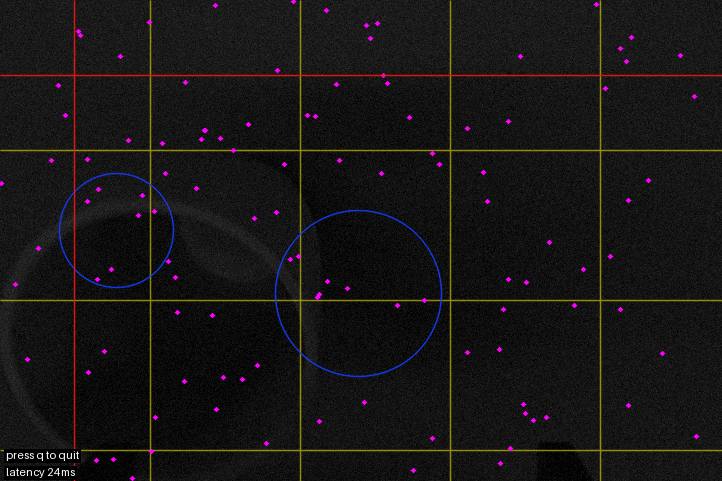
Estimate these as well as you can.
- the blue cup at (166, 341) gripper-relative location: 6.7 cm left; 0.5 cm up; 7.9 cm forward
